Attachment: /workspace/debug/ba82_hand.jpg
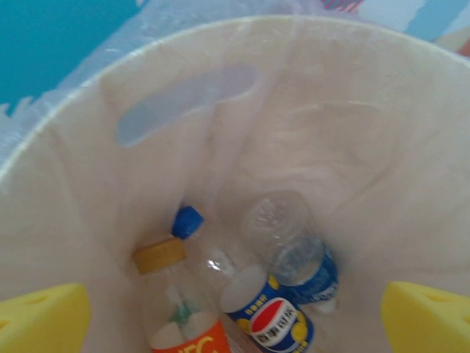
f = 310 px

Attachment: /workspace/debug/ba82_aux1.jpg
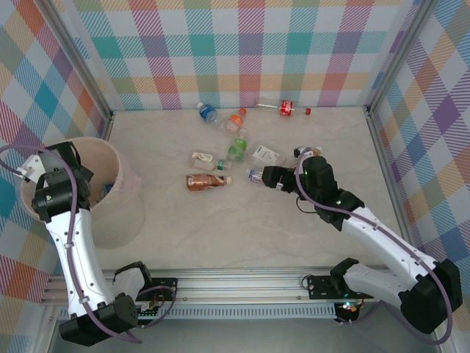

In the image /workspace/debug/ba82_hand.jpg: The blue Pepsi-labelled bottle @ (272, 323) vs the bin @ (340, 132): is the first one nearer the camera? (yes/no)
No.
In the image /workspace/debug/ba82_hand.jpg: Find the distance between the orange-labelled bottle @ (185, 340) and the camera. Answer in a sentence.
Relative to the camera, the orange-labelled bottle @ (185, 340) sits at a depth of 23 centimetres.
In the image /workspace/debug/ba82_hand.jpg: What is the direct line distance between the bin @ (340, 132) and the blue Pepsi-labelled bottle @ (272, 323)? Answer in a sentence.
distance from the bin @ (340, 132) to the blue Pepsi-labelled bottle @ (272, 323) is roughly 18 centimetres
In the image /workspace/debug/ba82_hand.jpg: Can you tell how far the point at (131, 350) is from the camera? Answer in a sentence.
The distance between the camera and the point at (131, 350) comes out to 23 centimetres.
